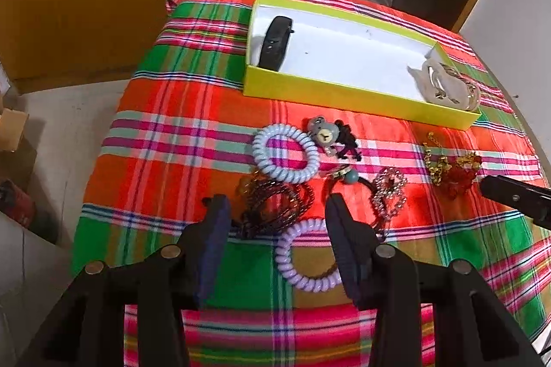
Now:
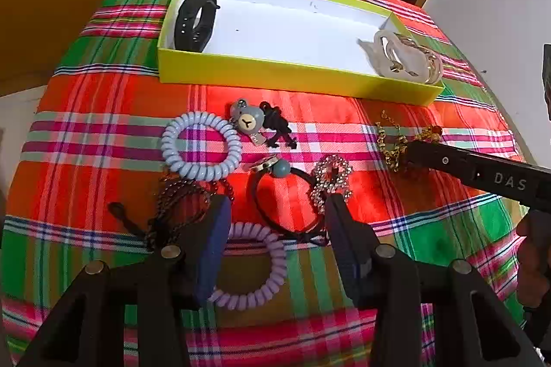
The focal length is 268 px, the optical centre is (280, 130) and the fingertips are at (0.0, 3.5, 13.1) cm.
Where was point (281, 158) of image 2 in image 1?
[352, 168]
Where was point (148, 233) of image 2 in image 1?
[243, 224]
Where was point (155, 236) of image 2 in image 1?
[249, 227]
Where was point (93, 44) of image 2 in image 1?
[173, 53]
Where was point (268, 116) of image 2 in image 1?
[341, 132]
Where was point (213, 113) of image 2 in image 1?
[294, 126]
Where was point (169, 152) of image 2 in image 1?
[261, 157]
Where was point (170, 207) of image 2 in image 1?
[260, 203]
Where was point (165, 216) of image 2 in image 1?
[257, 210]
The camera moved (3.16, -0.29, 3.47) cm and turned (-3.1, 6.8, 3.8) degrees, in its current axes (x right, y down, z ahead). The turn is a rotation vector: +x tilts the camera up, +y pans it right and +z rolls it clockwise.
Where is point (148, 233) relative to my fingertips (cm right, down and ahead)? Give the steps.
Match in image 1: (243, 224)
Lens distortion: too large to triangulate
Depth by eye ≈ 12.3 cm
Right of the camera ≈ -7.0 cm
Down from the camera ≈ 5.5 cm
Offset = (right, down, depth) − fingertips = (-7.0, 5.5, 12.3) − (0.0, 3.5, 13.1) = (-7.0, 2.0, -0.8) cm
Would closing now pinch that exact spot? no
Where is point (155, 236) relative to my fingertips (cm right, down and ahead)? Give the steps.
Match in image 1: (249, 227)
Lens distortion: too large to triangulate
Depth by eye ≈ 12.3 cm
Right of the camera ≈ -6.6 cm
Down from the camera ≈ 5.7 cm
Offset = (right, down, depth) − fingertips = (-6.6, 5.7, 12.3) − (0.0, 3.5, 13.1) = (-6.6, 2.2, -0.8) cm
Would closing now pinch that exact spot? no
